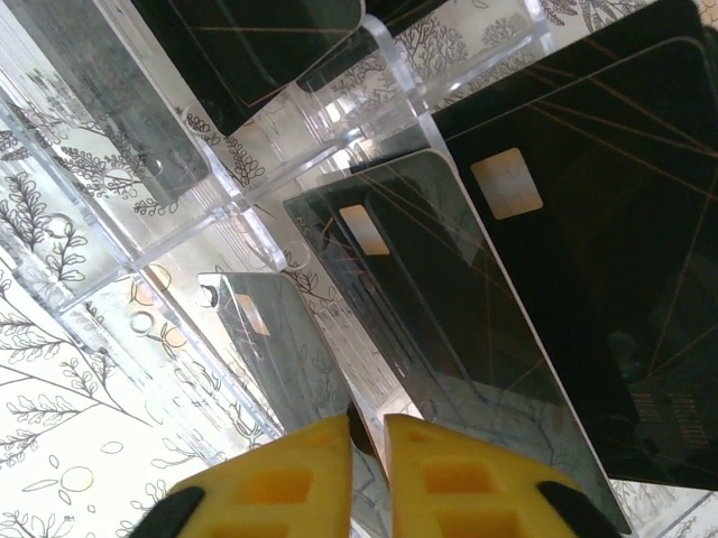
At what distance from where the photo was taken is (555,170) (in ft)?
0.222

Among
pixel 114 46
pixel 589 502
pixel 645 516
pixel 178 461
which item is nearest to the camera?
pixel 589 502

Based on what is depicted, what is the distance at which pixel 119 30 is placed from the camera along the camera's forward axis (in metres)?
0.124

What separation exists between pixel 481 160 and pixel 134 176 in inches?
4.18

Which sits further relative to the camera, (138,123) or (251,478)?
(138,123)

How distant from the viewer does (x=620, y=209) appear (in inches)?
2.59

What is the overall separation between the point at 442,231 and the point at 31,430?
0.141 meters

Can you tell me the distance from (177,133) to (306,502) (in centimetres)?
11.4

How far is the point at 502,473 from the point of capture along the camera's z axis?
66 mm

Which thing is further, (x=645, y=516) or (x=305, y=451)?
(x=645, y=516)

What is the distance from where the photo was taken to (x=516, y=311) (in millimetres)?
67

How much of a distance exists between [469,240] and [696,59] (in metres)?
0.035

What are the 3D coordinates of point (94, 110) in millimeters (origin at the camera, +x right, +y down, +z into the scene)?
(-77, -46, 125)

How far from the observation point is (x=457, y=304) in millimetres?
77

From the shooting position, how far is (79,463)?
13.8 centimetres

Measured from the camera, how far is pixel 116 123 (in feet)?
0.417

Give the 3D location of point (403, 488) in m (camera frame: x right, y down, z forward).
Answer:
(0.006, 0.032, 0.063)
